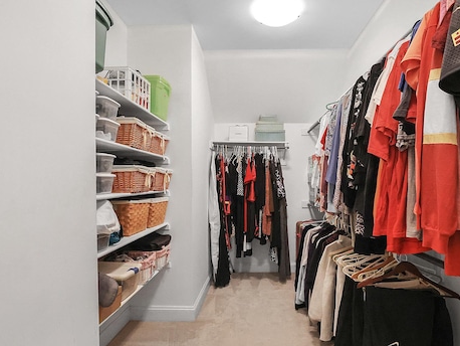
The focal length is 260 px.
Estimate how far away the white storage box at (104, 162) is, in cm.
142.3
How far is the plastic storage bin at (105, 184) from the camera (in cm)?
141.8
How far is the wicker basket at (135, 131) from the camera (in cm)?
162.6
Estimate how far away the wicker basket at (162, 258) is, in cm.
206.1
